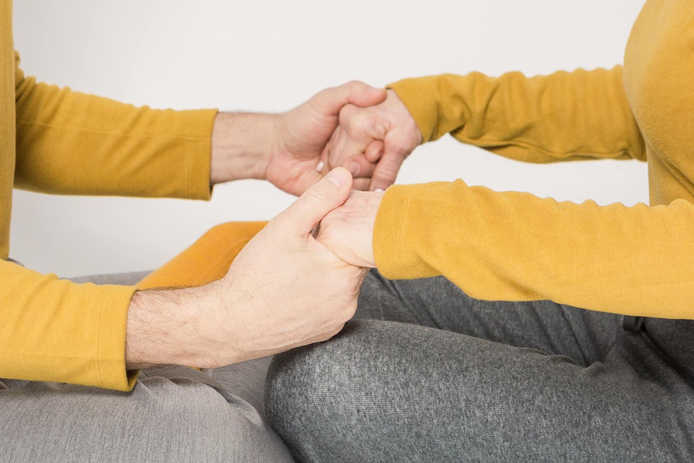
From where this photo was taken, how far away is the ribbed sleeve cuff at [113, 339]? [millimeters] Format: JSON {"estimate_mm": 909}
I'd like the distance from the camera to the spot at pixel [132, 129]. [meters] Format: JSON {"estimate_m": 1.353}
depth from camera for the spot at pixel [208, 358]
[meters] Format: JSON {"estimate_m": 0.957}
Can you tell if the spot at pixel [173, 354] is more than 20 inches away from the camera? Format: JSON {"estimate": true}
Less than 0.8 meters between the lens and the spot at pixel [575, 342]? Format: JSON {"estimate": false}
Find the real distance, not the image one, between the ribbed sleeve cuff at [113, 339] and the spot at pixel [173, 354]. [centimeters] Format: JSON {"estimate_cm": 6.5}
